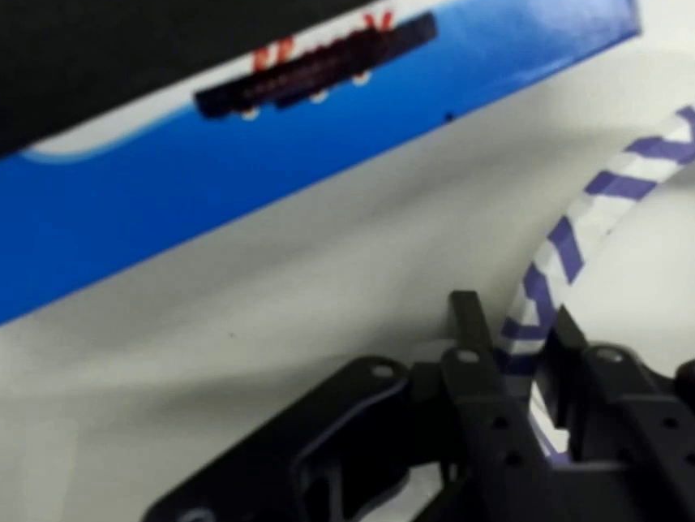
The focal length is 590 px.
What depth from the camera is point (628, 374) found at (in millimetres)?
115

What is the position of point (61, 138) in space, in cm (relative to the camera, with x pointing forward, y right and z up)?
(8.9, -4.1, 1.8)

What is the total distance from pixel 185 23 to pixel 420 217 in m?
0.082

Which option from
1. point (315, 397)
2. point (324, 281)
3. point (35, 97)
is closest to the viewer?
point (35, 97)

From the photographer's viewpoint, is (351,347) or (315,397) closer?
(315,397)

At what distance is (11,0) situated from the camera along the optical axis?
8.1 centimetres

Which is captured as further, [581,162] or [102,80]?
[581,162]

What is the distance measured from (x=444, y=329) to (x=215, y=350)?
0.206 feet

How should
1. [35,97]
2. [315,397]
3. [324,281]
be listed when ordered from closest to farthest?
[35,97]
[315,397]
[324,281]

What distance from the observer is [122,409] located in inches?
6.06

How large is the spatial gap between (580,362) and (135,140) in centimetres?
9.7

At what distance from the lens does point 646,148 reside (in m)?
0.116

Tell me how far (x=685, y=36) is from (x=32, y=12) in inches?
5.97

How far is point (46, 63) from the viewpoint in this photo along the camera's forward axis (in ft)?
0.279

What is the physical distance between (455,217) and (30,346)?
0.107 m

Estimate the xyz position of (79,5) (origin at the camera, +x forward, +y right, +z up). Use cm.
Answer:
(8.3, -3.6, 3.4)

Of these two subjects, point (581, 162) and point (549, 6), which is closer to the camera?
point (549, 6)

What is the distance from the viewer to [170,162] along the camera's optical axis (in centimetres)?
9.4

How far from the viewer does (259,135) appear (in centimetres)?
9.6

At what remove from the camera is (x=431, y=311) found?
0.165 meters

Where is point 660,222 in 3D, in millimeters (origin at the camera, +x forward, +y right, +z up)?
(173, 94, 12)

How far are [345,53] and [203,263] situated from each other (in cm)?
6.9

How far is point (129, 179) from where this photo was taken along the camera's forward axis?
94 millimetres
